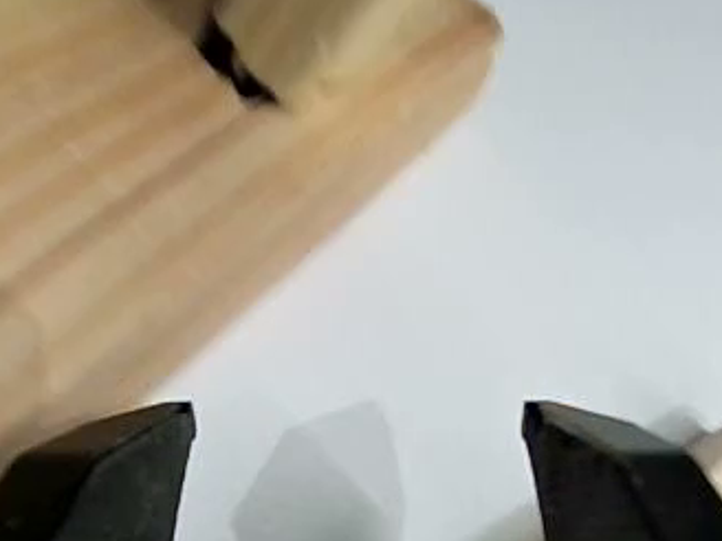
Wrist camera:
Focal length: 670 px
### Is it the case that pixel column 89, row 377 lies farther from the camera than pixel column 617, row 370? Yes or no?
no

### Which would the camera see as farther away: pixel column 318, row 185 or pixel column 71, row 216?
It's pixel column 318, row 185.

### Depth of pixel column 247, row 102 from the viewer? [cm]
13.1 centimeters from the camera.

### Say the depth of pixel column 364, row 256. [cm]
14.1 centimeters from the camera.

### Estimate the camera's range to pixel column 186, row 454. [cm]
Close to 10.1 centimeters.

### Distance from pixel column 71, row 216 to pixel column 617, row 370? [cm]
Estimated: 11.5 centimeters.

